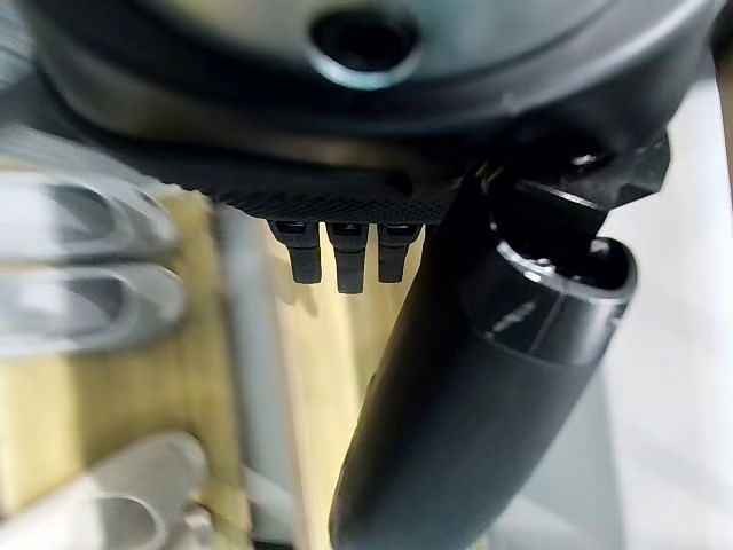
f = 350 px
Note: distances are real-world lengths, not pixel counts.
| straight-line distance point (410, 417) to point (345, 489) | 1.5 inches |
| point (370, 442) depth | 3.1 inches |
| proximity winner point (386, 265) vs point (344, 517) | Point (344, 517) |
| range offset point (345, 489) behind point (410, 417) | 0.9 inches |
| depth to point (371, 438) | 3.1 inches |
